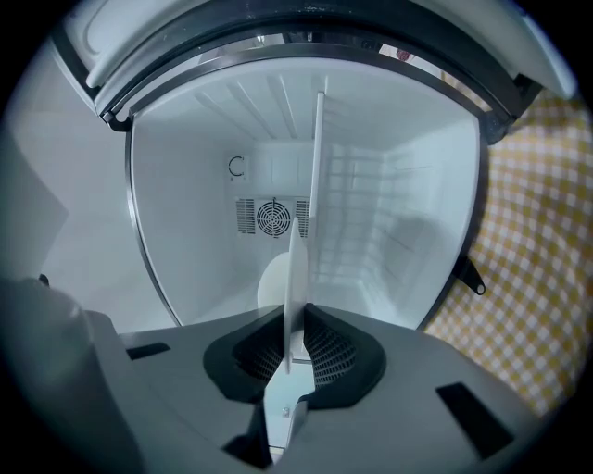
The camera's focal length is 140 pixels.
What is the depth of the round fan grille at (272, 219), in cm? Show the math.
Actual size ~ 7.4 cm
Endpoints: (266, 232), (280, 205)
Size in pixels = sqrt((280 - 266)**2 + (232 - 205)**2) = 30 px
Depth = focal length * actual size / size in pixels = 140 * 7.4 / 30 = 34.5 cm
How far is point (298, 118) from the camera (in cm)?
16.1
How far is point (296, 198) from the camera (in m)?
0.306
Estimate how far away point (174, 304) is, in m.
0.193
